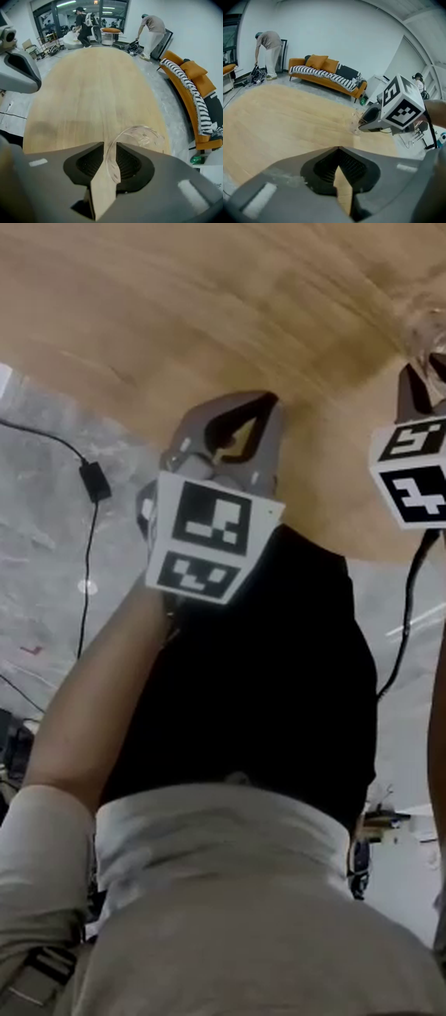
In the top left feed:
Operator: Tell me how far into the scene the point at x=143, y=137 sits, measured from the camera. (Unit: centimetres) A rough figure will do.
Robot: 16 centimetres
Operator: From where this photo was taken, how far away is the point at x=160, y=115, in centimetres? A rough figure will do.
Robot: 19 centimetres
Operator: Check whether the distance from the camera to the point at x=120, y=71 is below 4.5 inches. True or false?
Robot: False
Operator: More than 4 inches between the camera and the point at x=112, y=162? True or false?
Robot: True
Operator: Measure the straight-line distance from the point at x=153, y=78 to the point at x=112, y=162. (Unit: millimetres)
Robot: 1374 millimetres
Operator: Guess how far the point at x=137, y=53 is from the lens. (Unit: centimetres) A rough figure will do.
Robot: 138 centimetres
